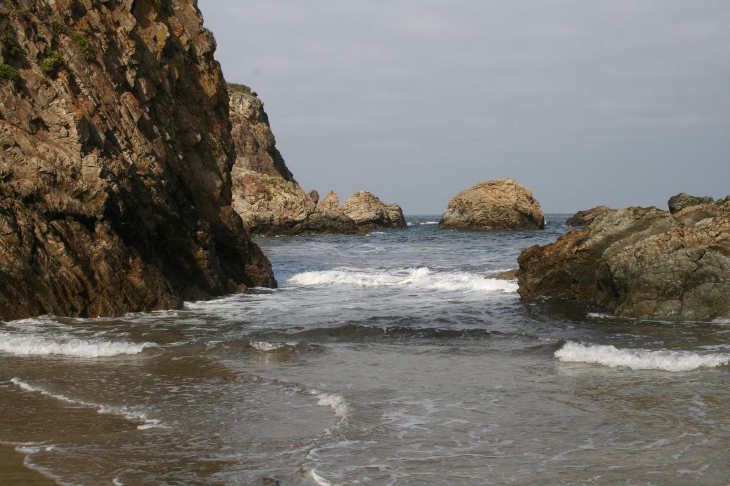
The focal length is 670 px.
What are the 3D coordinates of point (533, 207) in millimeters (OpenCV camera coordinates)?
(16593, -3452, 66188)

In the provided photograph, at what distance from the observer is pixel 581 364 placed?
948 cm

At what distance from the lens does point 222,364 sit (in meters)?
9.52

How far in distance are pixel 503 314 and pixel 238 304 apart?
20.3 ft

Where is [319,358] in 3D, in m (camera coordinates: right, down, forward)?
(-0.67, 1.72, 10.03)

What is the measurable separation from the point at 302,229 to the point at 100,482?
55.5 metres

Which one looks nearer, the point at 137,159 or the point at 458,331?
the point at 458,331

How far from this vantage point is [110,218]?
1392 centimetres

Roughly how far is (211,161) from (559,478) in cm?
1534

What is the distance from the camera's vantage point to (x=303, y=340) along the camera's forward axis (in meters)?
11.5

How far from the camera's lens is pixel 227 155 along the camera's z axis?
19.7 metres

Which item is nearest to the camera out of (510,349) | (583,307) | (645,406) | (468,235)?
(645,406)

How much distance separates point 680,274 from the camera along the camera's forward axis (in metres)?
13.5

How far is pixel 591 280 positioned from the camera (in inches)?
628

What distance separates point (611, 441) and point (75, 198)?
11.0 m

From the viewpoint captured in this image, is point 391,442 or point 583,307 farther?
point 583,307

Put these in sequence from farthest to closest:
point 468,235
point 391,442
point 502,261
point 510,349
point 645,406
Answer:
point 468,235, point 502,261, point 510,349, point 645,406, point 391,442

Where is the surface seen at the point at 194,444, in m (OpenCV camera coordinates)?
(-1.54, 1.83, 6.08)

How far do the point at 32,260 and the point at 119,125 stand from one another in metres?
4.10

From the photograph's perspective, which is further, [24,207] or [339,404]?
[24,207]

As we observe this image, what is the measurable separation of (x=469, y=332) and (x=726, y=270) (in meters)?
5.38

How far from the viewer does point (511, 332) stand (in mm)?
12008

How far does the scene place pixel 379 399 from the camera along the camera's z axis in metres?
7.65
